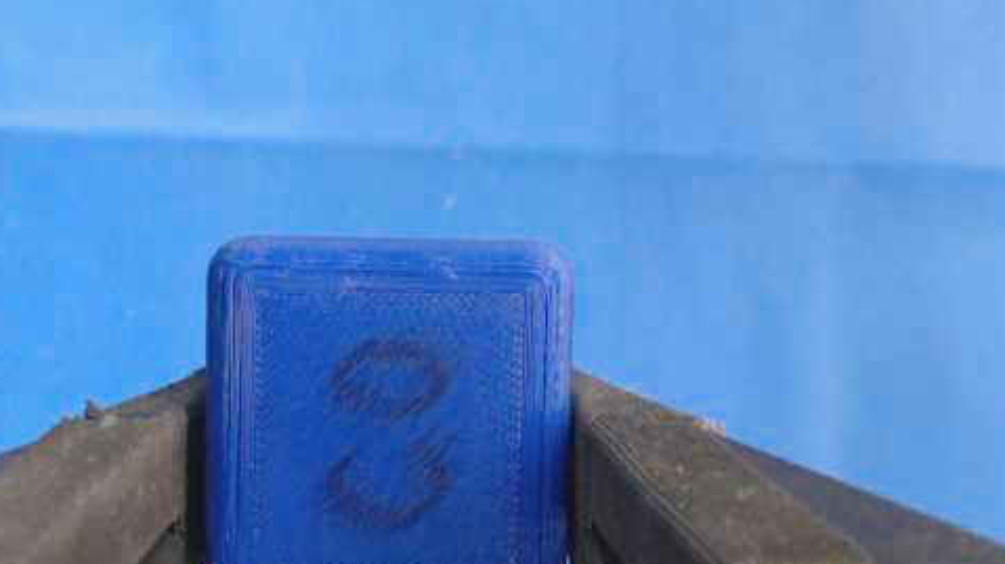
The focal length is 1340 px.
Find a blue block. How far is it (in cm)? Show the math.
Location: (393, 376)
Edges: (208, 424), (567, 429)
Size in pixels = √((567 - 208)² + (429 - 424)²) = 359 px
Real size ≈ 3.7 cm
Depth = focal length · real size / size in pixels = 1340 · 3.7 / 359 = 13.8 cm
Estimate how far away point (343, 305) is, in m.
0.14
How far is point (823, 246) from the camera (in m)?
0.32
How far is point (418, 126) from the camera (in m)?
0.31
